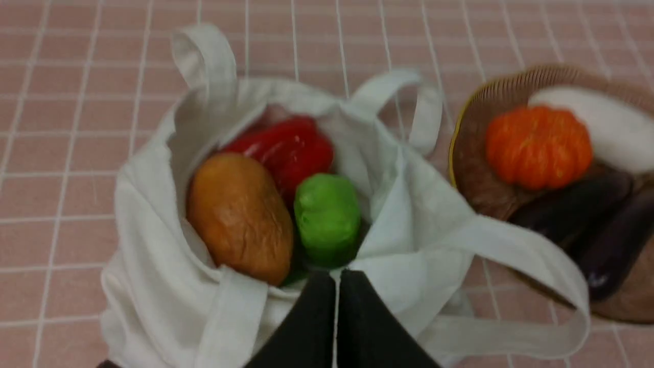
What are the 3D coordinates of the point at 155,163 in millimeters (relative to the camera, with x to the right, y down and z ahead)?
(-91, -14, 241)

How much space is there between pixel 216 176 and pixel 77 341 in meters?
0.168

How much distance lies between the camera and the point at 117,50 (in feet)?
1.360

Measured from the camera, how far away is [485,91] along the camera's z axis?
412 mm

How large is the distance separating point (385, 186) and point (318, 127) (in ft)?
0.220

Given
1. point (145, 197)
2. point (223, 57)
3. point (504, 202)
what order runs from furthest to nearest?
point (504, 202), point (223, 57), point (145, 197)

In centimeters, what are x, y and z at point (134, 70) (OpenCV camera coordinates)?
(-17.1, -10.5, 40.8)

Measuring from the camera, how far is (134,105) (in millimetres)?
393

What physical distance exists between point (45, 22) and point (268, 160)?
0.935ft

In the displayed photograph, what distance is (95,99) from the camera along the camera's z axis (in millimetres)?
391

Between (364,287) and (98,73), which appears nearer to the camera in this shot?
(364,287)

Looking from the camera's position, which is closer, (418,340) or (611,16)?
(418,340)

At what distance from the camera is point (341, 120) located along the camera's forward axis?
1.064 ft

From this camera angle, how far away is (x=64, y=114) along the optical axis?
38.2 centimetres

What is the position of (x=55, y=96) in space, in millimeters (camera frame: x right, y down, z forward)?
(-229, -78, 388)

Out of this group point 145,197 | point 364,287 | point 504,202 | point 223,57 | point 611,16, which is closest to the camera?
point 364,287

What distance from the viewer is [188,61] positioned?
0.326 metres

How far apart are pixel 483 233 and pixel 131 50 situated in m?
0.347

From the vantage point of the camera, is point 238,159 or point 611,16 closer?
point 238,159

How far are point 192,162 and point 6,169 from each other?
0.186m

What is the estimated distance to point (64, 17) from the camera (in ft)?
1.387

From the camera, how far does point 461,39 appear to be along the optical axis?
474mm

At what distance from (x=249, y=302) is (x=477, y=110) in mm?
282
